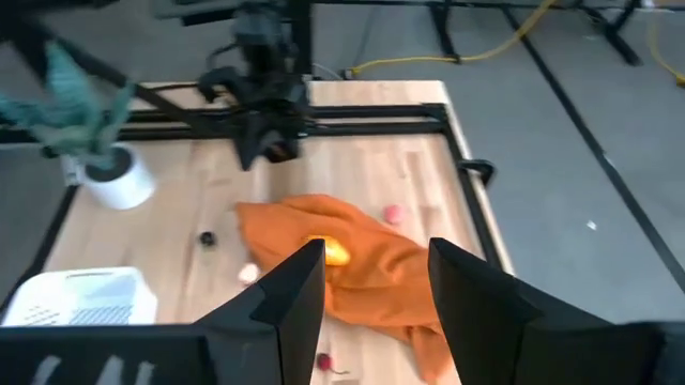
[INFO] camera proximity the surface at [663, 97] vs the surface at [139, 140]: The surface at [139, 140]
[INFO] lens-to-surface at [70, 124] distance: 0.51 m
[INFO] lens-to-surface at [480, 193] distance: 0.68 m
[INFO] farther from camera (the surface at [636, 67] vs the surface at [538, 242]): The surface at [636, 67]
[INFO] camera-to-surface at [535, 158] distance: 1.98 m
